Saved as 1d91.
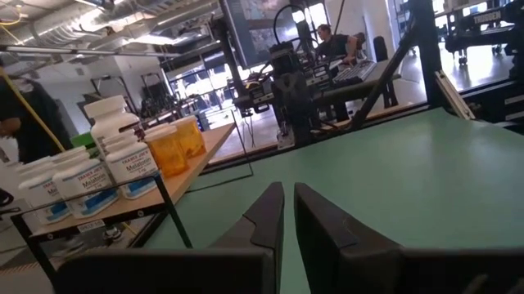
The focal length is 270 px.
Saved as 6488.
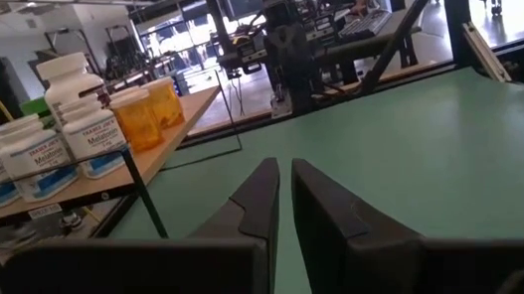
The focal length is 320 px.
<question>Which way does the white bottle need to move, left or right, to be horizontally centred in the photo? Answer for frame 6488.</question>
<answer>Right.</answer>
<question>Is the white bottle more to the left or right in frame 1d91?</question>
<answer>Left.</answer>
